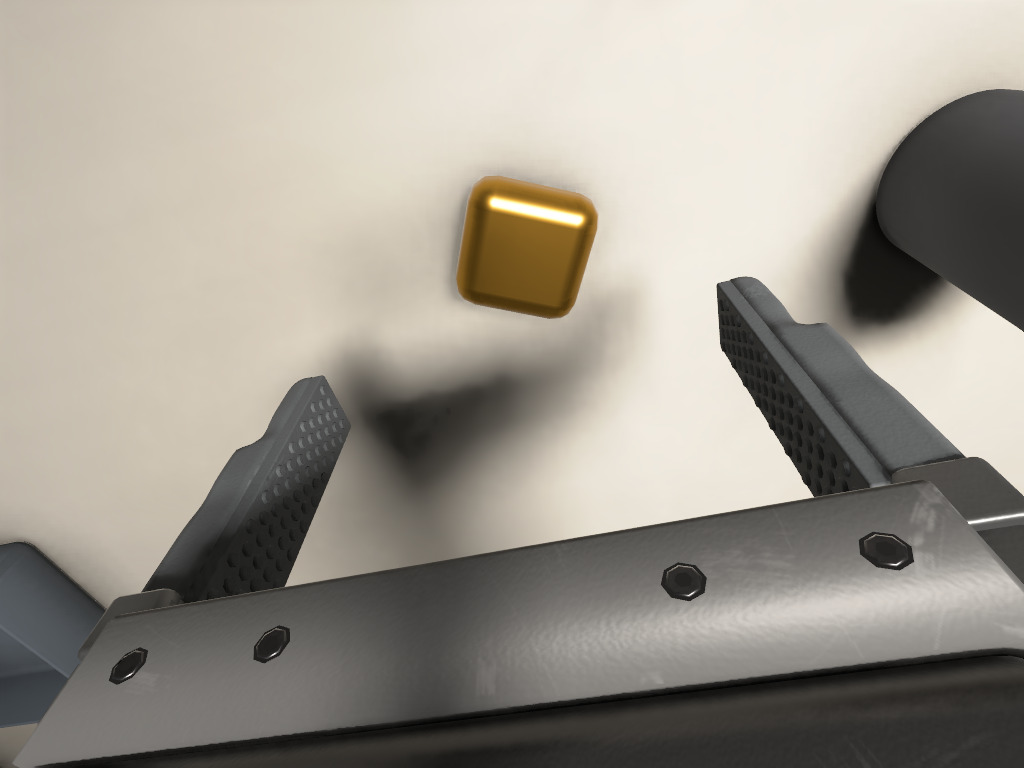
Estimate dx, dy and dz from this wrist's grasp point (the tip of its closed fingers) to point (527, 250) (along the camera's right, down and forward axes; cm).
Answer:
(0.4, -4.5, 5.4)

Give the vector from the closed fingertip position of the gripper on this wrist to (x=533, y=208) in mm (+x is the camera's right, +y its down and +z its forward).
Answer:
(6, -58, 46)

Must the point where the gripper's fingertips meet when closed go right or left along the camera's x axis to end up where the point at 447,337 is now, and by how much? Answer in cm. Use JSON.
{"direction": "left", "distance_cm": 3.2}

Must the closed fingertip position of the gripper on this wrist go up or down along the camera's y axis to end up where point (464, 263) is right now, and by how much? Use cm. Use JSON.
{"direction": "up", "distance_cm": 4.1}

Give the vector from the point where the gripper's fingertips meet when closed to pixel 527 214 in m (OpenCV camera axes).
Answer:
(0.004, -0.056, 0.047)

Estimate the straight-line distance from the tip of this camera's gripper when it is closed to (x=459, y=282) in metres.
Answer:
0.078

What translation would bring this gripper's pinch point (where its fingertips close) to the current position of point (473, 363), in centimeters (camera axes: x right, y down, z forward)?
(-2.0, -0.3, 11.1)

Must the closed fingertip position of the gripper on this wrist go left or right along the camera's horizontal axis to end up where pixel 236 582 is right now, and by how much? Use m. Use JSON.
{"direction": "left", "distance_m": 0.055}

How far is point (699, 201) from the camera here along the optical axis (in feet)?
0.725

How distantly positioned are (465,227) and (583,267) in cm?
4.9

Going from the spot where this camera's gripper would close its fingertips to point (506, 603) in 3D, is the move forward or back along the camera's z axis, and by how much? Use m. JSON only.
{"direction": "back", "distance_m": 0.091}

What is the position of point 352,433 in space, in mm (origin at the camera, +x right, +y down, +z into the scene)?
(-86, 27, 290)

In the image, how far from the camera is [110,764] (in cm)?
6.1

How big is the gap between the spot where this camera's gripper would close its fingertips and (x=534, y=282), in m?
0.070

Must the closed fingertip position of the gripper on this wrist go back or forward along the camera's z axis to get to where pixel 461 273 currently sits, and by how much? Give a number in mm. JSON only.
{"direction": "forward", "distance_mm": 64}

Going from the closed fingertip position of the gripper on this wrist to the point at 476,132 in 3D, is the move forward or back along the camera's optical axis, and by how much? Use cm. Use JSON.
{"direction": "forward", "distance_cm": 5.3}

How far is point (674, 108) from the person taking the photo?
202mm

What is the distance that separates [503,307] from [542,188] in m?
0.049

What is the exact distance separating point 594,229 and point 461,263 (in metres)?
0.054

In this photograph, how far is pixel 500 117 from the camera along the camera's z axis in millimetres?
205
